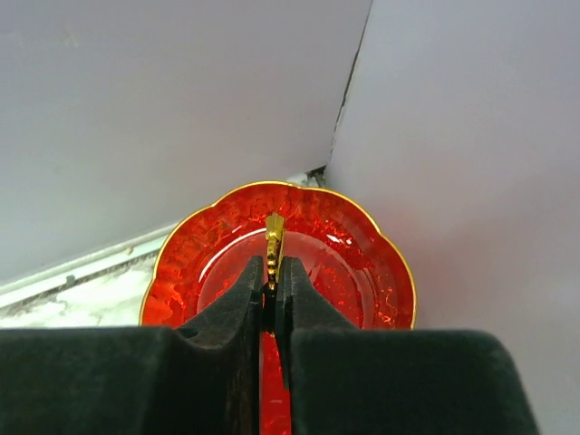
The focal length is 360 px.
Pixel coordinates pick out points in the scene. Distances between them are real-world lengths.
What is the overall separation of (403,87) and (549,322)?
0.202 m

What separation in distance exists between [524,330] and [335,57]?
0.892 feet

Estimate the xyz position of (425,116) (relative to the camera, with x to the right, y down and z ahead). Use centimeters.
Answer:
(10.5, -8.1, 28.0)

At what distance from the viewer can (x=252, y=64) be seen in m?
0.292

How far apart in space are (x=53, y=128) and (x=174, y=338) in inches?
11.75

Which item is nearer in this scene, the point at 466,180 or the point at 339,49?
the point at 466,180

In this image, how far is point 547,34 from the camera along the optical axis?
0.173 meters

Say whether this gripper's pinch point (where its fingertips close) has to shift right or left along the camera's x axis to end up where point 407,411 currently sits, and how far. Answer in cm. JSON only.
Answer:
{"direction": "right", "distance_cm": 1.6}

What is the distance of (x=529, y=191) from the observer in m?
0.213

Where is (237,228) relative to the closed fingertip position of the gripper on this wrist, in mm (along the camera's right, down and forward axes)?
(-25, -13, 61)

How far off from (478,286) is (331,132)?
9.91 inches

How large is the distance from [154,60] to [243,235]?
0.146m

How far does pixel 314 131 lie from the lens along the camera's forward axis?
1.412 feet

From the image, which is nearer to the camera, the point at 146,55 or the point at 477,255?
the point at 146,55

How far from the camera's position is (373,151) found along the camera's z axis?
1.240 ft

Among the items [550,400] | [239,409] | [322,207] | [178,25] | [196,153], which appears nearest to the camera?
[239,409]

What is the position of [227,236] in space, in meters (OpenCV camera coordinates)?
(-0.038, 0.010, 0.209)

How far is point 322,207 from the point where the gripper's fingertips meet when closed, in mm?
66

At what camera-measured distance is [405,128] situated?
310 millimetres

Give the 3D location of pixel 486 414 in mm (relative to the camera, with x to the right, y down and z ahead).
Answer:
(16, 16, 29)

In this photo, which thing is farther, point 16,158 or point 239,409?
point 16,158

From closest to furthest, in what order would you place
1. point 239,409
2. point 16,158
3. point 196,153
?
1. point 239,409
2. point 16,158
3. point 196,153

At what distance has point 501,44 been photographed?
0.647 ft

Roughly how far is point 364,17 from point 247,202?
203mm

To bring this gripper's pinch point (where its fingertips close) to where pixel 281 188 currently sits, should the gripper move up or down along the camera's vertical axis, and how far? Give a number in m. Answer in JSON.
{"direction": "up", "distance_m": 0.036}

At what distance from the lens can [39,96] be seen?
0.784 feet

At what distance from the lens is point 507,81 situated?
0.661 feet
